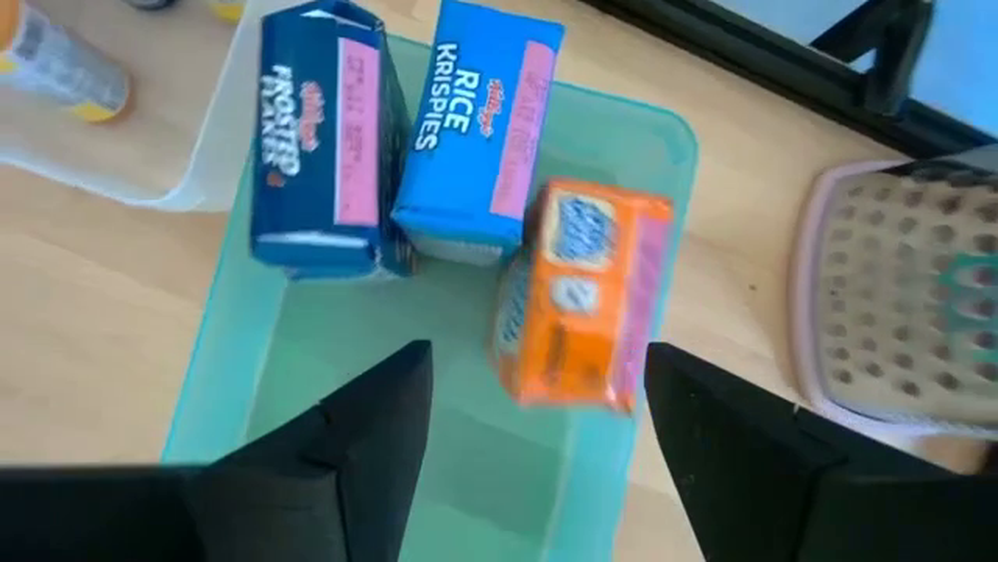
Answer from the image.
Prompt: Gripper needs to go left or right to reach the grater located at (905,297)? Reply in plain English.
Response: With the gripper as reference, the grater located at (905,297) sits to the right.

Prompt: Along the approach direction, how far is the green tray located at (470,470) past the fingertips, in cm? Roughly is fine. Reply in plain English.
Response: The forward offset of the green tray located at (470,470) from the gripper's fingertips along the approach axis is 12 centimetres.

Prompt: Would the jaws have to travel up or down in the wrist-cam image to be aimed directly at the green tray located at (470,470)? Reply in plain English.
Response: In my own camera frame, to point at the green tray located at (470,470) I have to go down.

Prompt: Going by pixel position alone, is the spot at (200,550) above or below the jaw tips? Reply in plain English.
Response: The spot at (200,550) appears below the jaw tips in the image.

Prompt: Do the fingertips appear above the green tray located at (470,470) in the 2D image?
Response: Yes.

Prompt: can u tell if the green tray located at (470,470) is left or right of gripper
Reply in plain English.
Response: In the photo, the green tray located at (470,470) is found to the left of the gripper.

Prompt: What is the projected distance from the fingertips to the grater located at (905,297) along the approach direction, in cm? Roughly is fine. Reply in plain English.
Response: Moving straight along its axis, the tool tip reaches the level of the grater located at (905,297) after 12 centimetres.

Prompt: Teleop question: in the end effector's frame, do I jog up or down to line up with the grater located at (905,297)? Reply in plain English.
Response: To aim directly at the grater located at (905,297), the end effector must shift, in its own frame, down.

